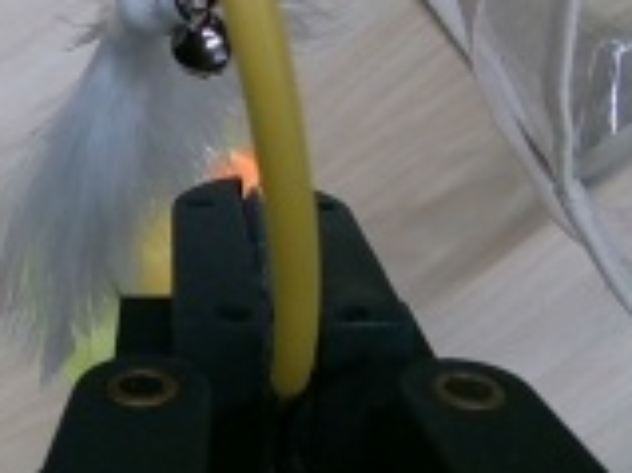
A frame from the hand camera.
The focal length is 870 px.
Let me know the depth of the spot at pixel x=13, y=327.
(A) 109.2 cm
(B) 20.0 cm
(C) 62.0 cm
(D) 35.2 cm
Answer: (D) 35.2 cm
Let me know the depth of the spot at pixel x=542, y=471.
(A) 12.2 cm
(B) 22.2 cm
(C) 6.8 cm
Answer: (C) 6.8 cm
Let me know the depth of the spot at pixel x=391, y=61.
(A) 10.0 cm
(B) 24.4 cm
(C) 15.6 cm
(D) 38.1 cm
Answer: (D) 38.1 cm
